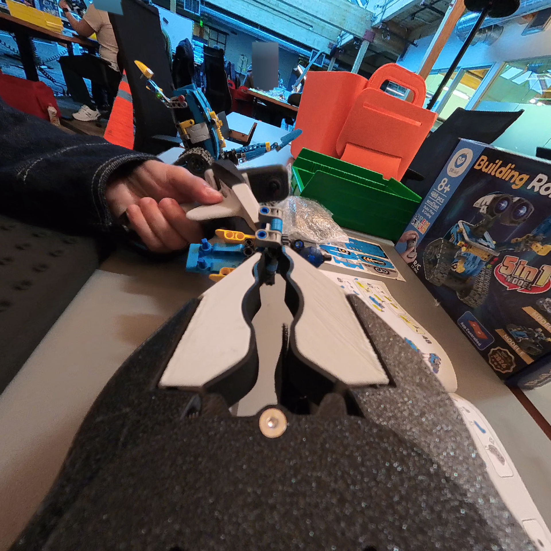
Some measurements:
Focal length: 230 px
Check which of the spot at pixel (535, 479) and the spot at pixel (389, 225) is farther from the camera. Answer in a sentence. Of the spot at pixel (535, 479) and the spot at pixel (389, 225), the more remote from the camera is the spot at pixel (389, 225).
What is the distance between the camera and the spot at pixel (324, 290) in mm? Answer in a sentence. Judging by eye, the spot at pixel (324, 290) is 98 mm from the camera.
Tell me how far into the scene the spot at pixel (122, 353) sits, measured from the camera. (Unit: mm) Answer in a sentence. The z-distance from the camera to the spot at pixel (122, 353) is 185 mm.
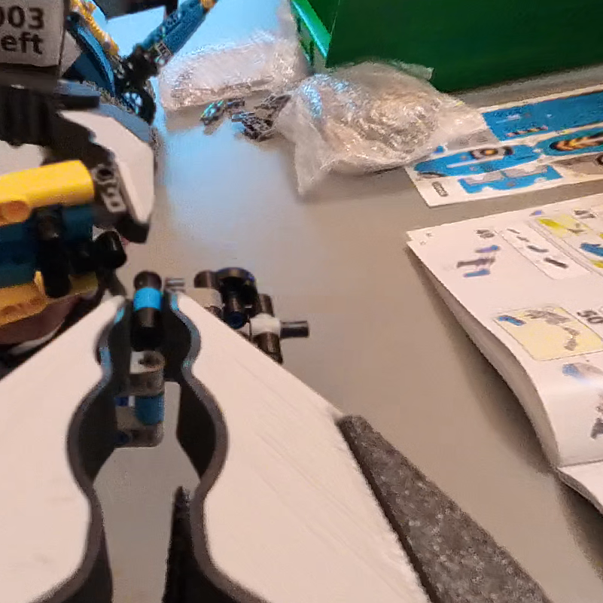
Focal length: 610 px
Check which of the spot at pixel (91, 159) and the spot at pixel (303, 466) is farther from the camera. Answer in a sentence. Of the spot at pixel (91, 159) and the spot at pixel (303, 466), the more remote from the camera is the spot at pixel (91, 159).
What is the distance between the camera and the spot at pixel (194, 326) in mm? Answer in a sentence. Judging by eye, the spot at pixel (194, 326) is 117 mm from the camera.
Tell me how far into the scene the spot at pixel (352, 451) sits, measured from the camera. (Unit: mm) Answer in a sentence. The z-distance from the camera to the spot at pixel (352, 451) is 91 mm.
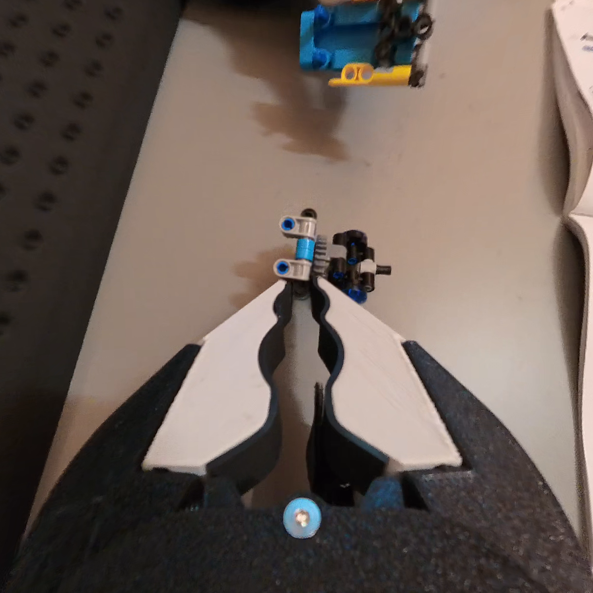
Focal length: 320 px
Check which of the spot at pixel (456, 30) and the spot at pixel (378, 435) is farther from the camera. Answer in a sentence. Of the spot at pixel (456, 30) and the spot at pixel (378, 435), the more remote from the camera is the spot at pixel (456, 30).
What is the distance between the camera and the spot at pixel (573, 123) in mm? Answer in a sentence. Judging by eye, the spot at pixel (573, 123) is 198 mm from the camera.
Tell me how far into the scene the spot at pixel (436, 147) sits, measured from the camera. (Unit: mm) Answer in a sentence. The z-distance from the camera to the spot at pixel (436, 147) is 206 mm.
